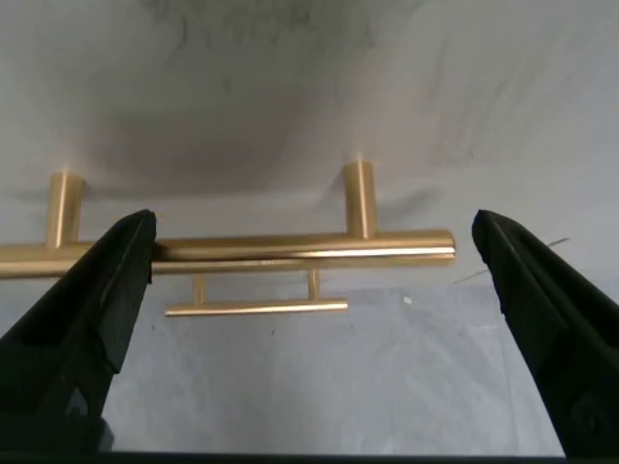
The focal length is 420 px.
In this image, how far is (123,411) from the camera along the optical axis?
517mm

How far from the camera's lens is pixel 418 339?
554 mm

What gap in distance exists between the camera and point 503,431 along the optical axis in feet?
1.755

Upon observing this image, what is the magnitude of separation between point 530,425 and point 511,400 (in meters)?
0.037

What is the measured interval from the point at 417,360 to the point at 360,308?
3.78 inches

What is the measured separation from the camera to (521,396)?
544 mm

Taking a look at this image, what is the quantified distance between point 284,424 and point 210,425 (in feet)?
0.302

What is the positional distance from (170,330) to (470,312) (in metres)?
0.392

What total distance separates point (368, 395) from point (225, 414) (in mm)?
182

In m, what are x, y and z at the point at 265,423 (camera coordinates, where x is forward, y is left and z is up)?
(0.525, 0.056, -0.239)

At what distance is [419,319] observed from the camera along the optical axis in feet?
1.837

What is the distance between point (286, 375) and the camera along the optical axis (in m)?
0.539

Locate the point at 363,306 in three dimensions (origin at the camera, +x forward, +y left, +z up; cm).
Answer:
(56.0, -6.9, -9.7)

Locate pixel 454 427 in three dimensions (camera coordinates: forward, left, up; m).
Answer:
(0.533, -0.179, -0.242)

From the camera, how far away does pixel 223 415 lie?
1.723 feet

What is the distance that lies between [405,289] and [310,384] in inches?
6.88

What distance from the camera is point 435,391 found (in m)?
0.542

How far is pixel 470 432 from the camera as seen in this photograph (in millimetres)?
533
